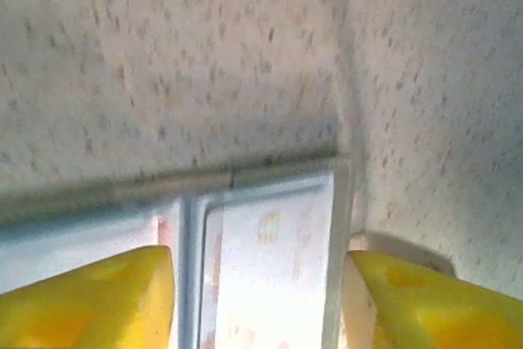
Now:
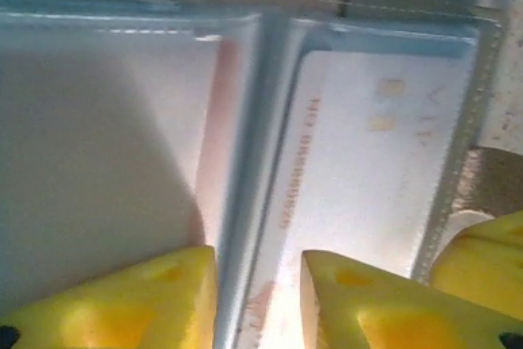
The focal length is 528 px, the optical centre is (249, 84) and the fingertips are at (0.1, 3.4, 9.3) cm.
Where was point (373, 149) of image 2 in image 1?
[267, 253]
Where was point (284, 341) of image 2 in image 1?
out of view
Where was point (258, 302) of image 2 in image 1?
[207, 343]
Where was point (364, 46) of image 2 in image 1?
[247, 200]
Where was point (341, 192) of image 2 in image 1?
[250, 281]
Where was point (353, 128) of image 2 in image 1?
[249, 245]
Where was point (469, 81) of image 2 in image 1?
[332, 201]
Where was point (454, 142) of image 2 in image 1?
[333, 238]
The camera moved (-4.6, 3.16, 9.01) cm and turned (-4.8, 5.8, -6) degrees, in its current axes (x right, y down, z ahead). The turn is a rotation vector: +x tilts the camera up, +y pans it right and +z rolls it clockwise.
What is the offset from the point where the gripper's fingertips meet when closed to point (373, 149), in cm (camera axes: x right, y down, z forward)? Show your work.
Match in image 1: (267, 253)
Lens distortion: small
With the camera's turn undone = (267, 253) rotated by (4.8, -5.8, 6) degrees = (199, 204)
Disparity in x = 199 − 373 = -174 px
Pixels from centre = 199 − 249 = -50 px
Depth = (focal length × move right − pixels from centre × move ahead) ÷ disparity = (528 × (-4.6) − (-50) × 9.01) ÷ (-174) = (-2428.8 − (-450.5)) ÷ (-174) = -1978.3 ÷ (-174) = 11.4 cm
Right of the camera = (x − centre x) × depth ÷ focal length = (373 − 249) × 11.4 ÷ 528 = 2.7 cm
Down from the camera = (y − centre y) × depth ÷ focal length = (149 − 84) × 11.4 ÷ 528 = 1.4 cm
From the fingertips = (right, down, depth) − fingertips = (2.7, 1.4, 11.4) − (0.1, 3.4, 9.3) = (2.6, -2.0, 2.1) cm
Would closing now pinch that exact spot? no
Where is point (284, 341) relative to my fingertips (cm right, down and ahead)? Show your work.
Match in image 1: out of view, so can't triangulate
Depth ≈ 11.6 cm
Right of the camera = (x − centre x) × depth ÷ focal length = (284 − 249) × 11.6 ÷ 528 = 0.8 cm
Down from the camera = (y − centre y) × depth ÷ focal length = (341 − 84) × 11.6 ÷ 528 = 5.6 cm
From the fingertips = (right, down, depth) − fingertips = (0.8, 5.6, 11.6) − (0.1, 3.4, 9.3) = (0.7, 2.2, 2.3) cm
Would closing now pinch that exact spot? no
